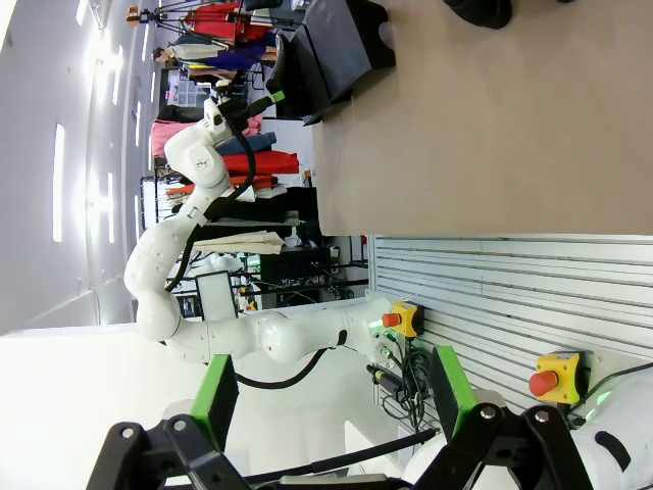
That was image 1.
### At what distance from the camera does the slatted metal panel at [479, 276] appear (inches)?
29.3 inches.

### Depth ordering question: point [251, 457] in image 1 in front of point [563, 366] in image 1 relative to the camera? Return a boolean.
False

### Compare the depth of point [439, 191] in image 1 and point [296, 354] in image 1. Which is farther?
Point [296, 354] in image 1.

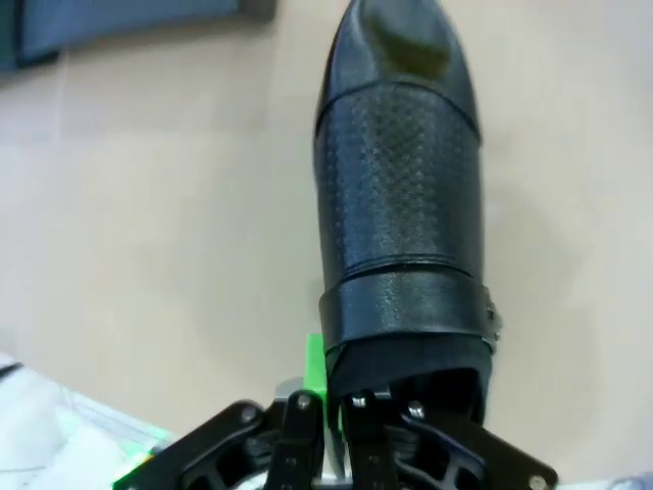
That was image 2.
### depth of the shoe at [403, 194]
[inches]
5.3 inches.

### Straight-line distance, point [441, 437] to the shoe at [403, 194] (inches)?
3.3 inches.

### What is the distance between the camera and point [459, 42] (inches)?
8.1 inches.

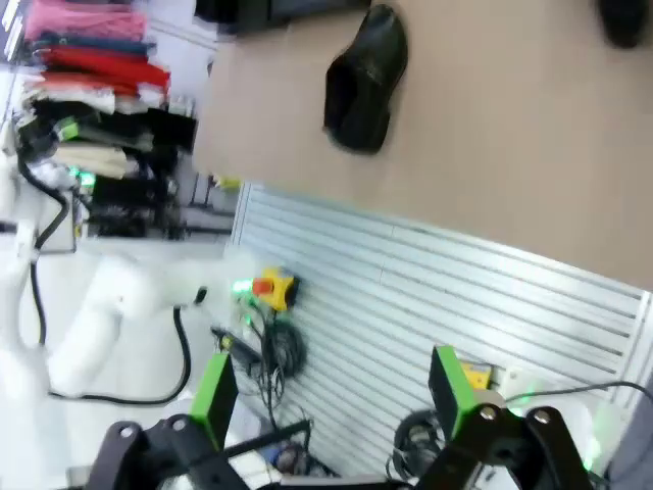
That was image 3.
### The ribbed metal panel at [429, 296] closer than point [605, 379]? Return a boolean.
False

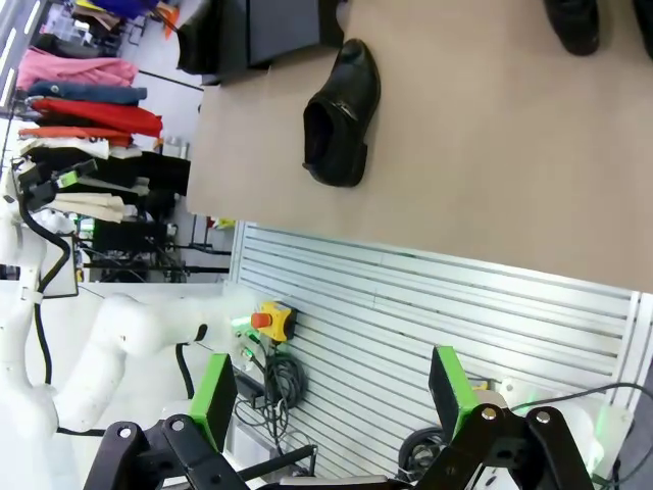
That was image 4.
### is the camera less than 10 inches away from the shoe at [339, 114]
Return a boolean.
False

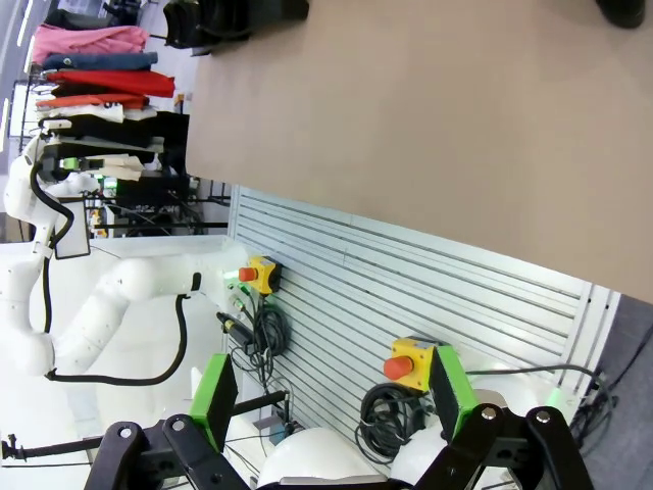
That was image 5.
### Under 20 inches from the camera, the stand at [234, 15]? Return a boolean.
False

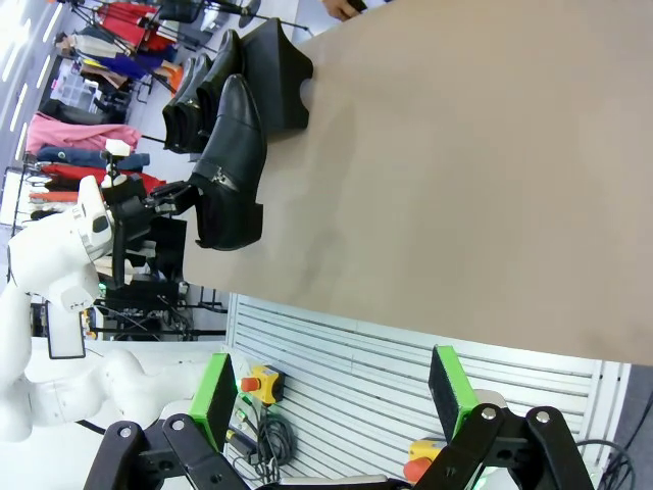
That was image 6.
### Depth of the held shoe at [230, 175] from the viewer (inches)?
20.7 inches.

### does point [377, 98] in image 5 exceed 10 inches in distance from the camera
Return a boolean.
True

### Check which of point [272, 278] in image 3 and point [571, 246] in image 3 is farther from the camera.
Point [272, 278] in image 3.

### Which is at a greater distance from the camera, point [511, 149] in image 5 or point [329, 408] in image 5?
Point [329, 408] in image 5.

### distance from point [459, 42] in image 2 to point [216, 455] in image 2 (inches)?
10.0 inches.

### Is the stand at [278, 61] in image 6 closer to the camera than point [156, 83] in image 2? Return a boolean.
False

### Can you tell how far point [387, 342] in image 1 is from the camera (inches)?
40.2 inches.

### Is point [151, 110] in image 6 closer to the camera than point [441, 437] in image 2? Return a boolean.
False

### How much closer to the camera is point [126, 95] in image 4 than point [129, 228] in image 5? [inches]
48.8 inches.

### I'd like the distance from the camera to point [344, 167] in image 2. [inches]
5.6 inches.

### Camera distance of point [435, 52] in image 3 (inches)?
19.8 inches.

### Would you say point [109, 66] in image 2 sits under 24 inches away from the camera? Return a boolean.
True

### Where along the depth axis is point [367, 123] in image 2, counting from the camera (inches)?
5.5 inches.

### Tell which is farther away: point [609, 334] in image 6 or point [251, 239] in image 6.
Point [251, 239] in image 6.

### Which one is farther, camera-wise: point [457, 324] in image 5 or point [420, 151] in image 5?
Point [457, 324] in image 5.

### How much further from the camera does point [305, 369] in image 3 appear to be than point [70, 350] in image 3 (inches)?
8.4 inches.

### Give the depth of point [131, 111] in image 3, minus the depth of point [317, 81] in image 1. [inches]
29.5 inches.

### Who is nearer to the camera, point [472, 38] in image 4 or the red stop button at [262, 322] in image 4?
Point [472, 38] in image 4.

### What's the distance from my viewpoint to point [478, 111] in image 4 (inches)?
18.6 inches.

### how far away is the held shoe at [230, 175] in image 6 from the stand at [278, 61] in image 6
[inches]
12.1 inches.

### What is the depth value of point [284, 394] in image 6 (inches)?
35.8 inches.

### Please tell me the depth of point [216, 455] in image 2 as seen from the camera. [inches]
3.6 inches.

